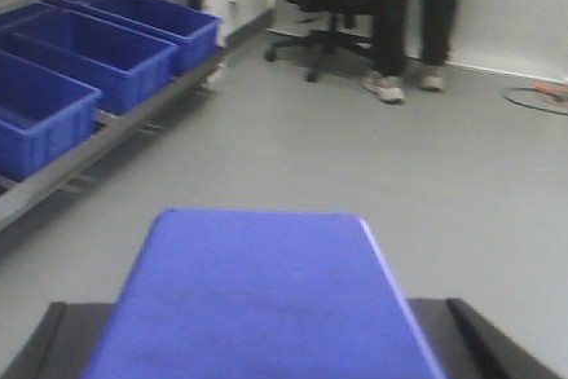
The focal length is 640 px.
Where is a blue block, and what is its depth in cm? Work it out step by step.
Pixel: (263, 369)
Edges: (93, 356), (432, 356)
Apparent span = 432 − 93 = 339 px
Actual span ≈ 4.1 cm
Distance from the camera = focal length × actual span ÷ apparent span = 640 × 4.1 ÷ 339 = 7.7 cm
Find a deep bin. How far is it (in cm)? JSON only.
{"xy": [73, 32], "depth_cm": 233.1}
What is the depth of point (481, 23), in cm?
315.0
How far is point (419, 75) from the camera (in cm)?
309.5
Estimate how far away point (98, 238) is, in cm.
181.6
